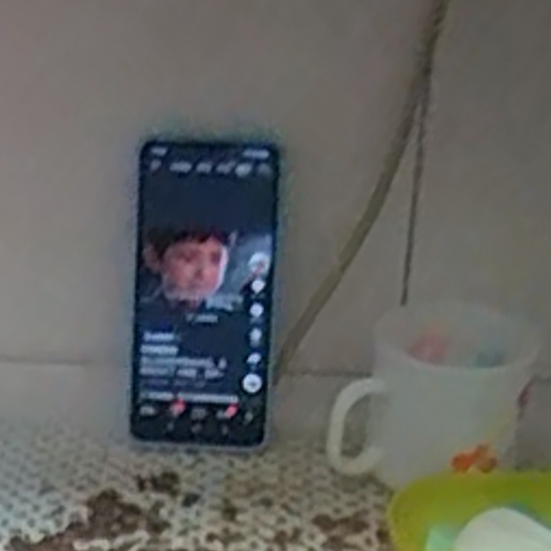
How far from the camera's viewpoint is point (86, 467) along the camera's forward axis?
0.679 meters

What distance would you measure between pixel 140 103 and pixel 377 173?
13.2cm

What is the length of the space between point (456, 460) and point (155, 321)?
0.589 ft

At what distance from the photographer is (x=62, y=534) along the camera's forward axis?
61.5 centimetres

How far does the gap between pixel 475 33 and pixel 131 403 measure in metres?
0.263

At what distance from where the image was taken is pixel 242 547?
608 mm

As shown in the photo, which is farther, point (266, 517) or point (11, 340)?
point (11, 340)

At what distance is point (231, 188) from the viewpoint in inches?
27.27

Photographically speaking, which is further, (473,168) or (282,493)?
(473,168)

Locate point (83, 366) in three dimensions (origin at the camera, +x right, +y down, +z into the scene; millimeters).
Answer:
(-109, 51, 714)

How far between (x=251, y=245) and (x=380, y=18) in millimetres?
130

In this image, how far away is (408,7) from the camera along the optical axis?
663mm

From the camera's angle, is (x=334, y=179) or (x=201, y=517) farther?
(x=334, y=179)

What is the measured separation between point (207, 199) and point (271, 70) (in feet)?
0.242

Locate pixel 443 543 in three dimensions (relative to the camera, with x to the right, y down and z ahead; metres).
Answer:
(0.082, 0.131, 0.620)

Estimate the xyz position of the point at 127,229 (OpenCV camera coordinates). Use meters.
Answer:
(-0.080, -0.025, 0.690)

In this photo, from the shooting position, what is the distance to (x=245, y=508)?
0.648 metres

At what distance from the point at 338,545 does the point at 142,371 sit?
0.511 feet

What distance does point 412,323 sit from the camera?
71.1 centimetres

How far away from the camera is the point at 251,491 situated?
26.15 inches

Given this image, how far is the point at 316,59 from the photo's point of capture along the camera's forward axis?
2.243 feet
